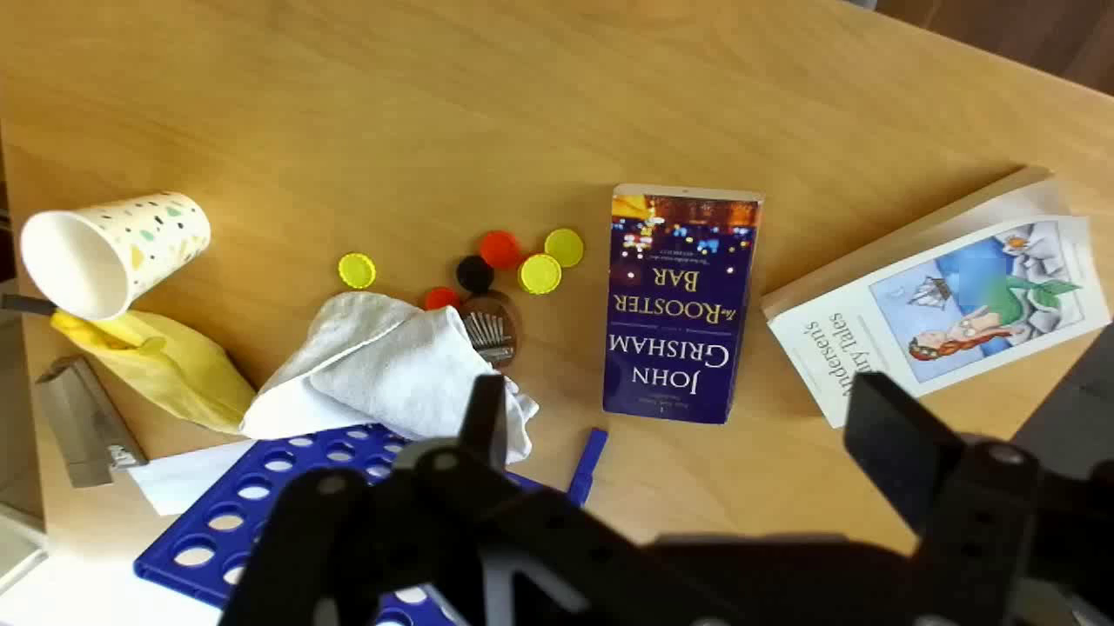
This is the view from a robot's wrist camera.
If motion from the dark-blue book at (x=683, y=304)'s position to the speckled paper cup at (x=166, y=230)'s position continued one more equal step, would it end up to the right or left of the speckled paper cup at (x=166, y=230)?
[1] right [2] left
[2] left
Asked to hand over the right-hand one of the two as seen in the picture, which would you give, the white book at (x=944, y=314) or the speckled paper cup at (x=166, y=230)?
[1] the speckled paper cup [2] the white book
[2] the white book
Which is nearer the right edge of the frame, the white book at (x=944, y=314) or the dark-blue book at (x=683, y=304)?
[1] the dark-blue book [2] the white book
[2] the white book
